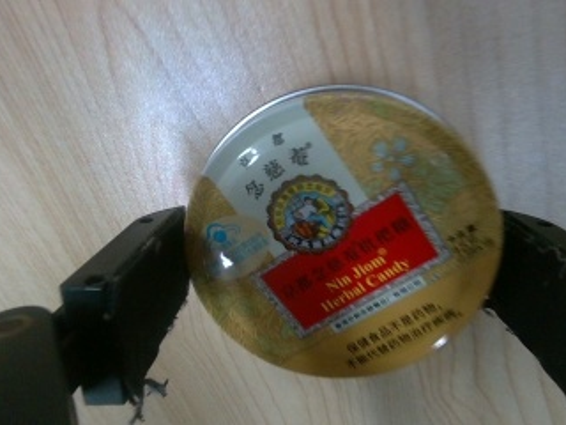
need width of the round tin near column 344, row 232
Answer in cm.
Approximately 6.3 cm
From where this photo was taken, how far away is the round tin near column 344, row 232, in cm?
Approximately 7.8 cm
